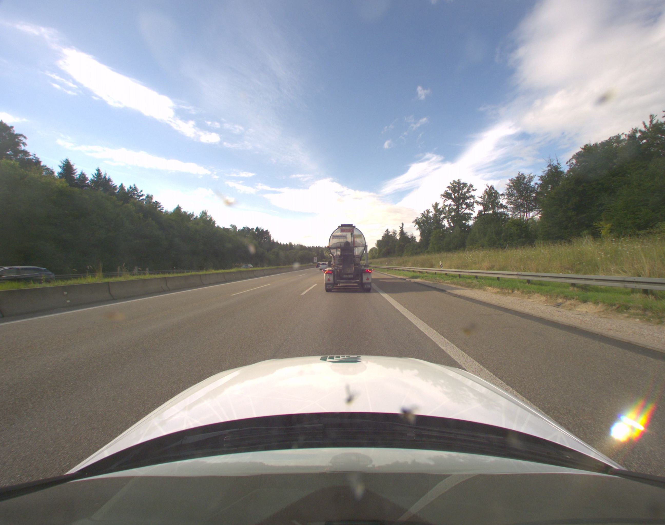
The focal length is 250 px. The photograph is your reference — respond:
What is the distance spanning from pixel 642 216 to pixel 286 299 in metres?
38.7

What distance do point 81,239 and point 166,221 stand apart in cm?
1590

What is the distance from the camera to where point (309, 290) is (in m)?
13.8

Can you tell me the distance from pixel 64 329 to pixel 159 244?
41.2m

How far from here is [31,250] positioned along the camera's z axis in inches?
1035

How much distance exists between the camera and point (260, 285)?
17.3 metres

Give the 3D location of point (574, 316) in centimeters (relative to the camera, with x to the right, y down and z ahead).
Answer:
(608, 140, 636)

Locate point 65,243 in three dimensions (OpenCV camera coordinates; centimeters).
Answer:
(-3257, -209, 2983)

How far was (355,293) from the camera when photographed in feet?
39.5

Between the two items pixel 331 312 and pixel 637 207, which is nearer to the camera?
pixel 331 312

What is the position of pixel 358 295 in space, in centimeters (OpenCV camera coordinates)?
(99, 155, 1133)

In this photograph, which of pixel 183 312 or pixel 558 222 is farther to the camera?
pixel 558 222

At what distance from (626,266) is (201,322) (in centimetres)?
1517

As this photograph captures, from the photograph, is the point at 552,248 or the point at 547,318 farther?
the point at 552,248

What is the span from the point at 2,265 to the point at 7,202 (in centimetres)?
618

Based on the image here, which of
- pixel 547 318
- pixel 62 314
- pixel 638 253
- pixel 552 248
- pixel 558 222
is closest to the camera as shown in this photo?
pixel 547 318

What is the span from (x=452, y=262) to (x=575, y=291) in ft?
50.8

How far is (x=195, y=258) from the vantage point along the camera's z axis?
172 feet

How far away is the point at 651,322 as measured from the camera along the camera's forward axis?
569 centimetres

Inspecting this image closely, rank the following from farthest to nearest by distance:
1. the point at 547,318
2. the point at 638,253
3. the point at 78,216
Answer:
1. the point at 78,216
2. the point at 638,253
3. the point at 547,318

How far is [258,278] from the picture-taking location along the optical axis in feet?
83.4

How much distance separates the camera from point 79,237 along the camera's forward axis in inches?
1194

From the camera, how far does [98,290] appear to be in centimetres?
1063
